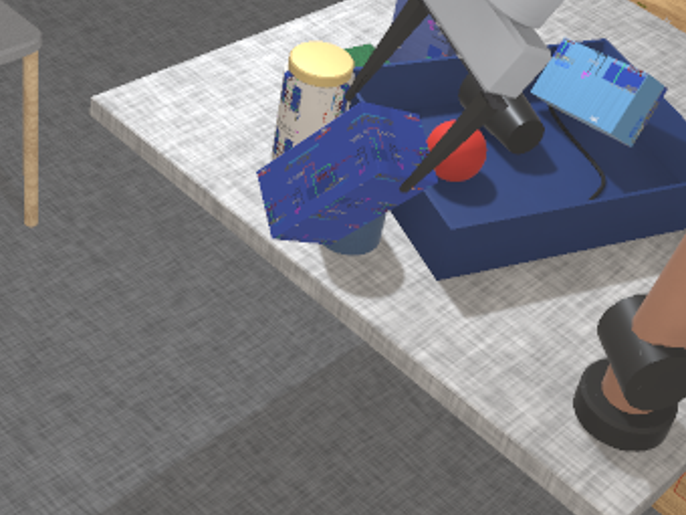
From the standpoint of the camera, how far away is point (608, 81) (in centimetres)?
151.8

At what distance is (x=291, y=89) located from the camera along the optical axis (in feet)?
4.569

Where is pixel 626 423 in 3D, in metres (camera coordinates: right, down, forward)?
(0.274, 0.160, 1.211)

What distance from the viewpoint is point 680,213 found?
4.859 ft

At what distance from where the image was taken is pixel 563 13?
185.5cm

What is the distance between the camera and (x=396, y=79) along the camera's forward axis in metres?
1.557

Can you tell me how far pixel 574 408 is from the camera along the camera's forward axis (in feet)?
4.122

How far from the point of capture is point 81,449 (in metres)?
2.246

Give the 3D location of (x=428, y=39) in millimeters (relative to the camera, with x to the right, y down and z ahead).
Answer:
(111, -283, 1618)

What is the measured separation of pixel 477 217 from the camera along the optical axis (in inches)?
57.48

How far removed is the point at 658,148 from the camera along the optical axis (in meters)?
1.602

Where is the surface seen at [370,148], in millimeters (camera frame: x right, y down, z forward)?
(20, -81, 927)
